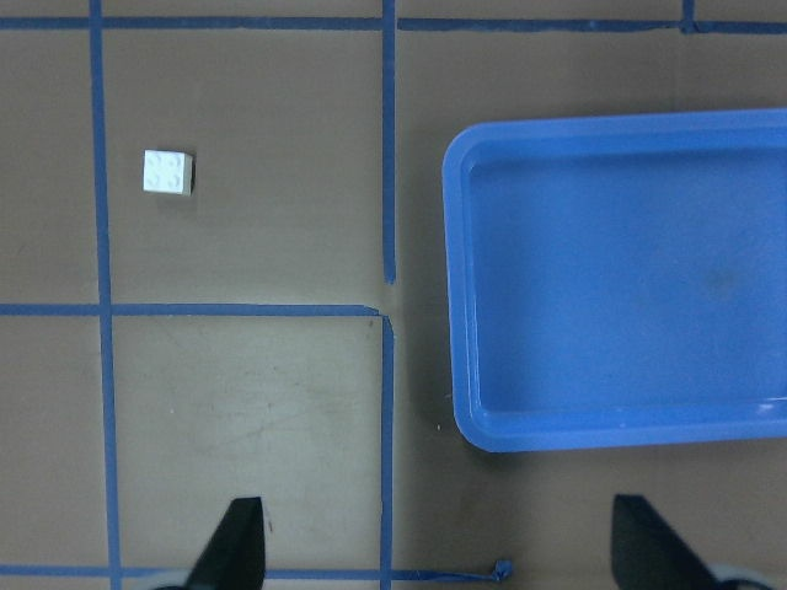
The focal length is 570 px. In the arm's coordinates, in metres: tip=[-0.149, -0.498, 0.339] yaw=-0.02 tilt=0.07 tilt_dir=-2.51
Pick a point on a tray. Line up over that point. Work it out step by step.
Tray: pixel (458, 307)
Where the gripper would land: (431, 305)
Gap right in the image ≈ 0.021 m
Gap up in the image ≈ 0.004 m
Image right, in the arm's axes = (cos(yaw), sin(yaw)) = (cos(-0.02), sin(-0.02)) = (1.000, -0.020)
Image up, in the arm's axes = (-sin(yaw), cos(yaw)) = (0.020, 1.000)
Move = gap right × image right + gap up × image up = 0.021 × (1.000, -0.020) + 0.004 × (0.020, 1.000) = (0.021, 0.004) m
Target = tip + move = (-0.149, -0.498) + (0.021, 0.004) = (-0.128, -0.494) m
Distance to move = √(0.021² + 0.004²) = 0.021 m
Lined up to begin with (within 0.02 m)? 0.021 ≥ 0.02, so no
